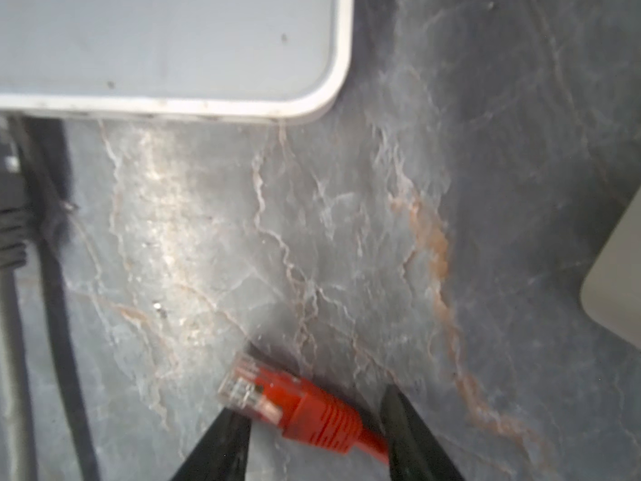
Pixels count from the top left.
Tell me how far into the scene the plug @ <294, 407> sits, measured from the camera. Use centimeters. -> Close to 8.5 centimeters.
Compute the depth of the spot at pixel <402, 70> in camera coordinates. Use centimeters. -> The spot at pixel <402, 70> sits about 7.4 centimeters away.
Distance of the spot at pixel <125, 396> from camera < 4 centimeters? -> no
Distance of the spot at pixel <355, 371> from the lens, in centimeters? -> Looks like 9.5 centimeters.
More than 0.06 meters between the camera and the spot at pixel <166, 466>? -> yes
